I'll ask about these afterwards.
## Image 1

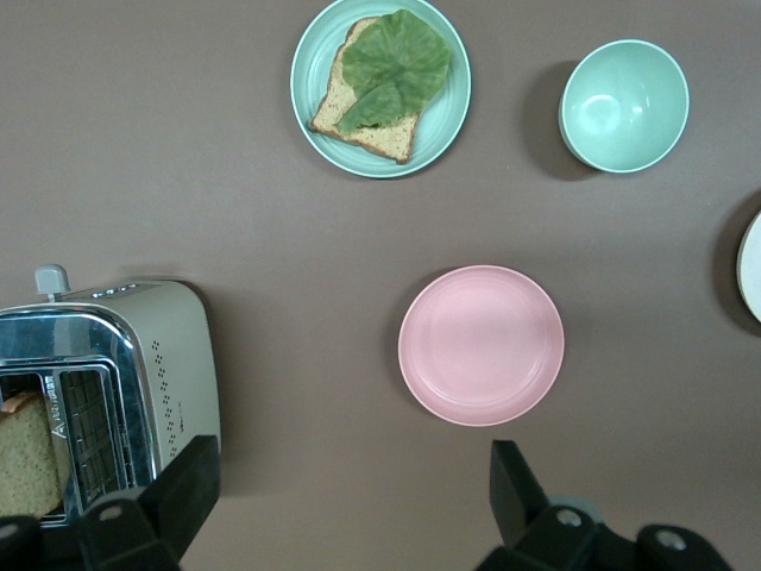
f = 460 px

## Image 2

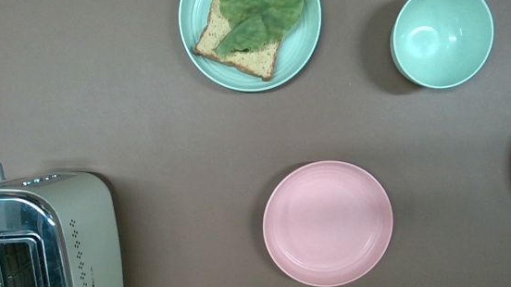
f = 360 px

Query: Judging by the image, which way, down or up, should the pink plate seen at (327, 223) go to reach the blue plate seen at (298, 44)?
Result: up
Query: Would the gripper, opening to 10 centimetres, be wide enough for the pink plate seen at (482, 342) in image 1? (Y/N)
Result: N
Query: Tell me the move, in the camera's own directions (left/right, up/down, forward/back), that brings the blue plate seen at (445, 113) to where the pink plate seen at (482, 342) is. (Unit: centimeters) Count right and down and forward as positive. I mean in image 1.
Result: 5.2, 26.4, 5.1
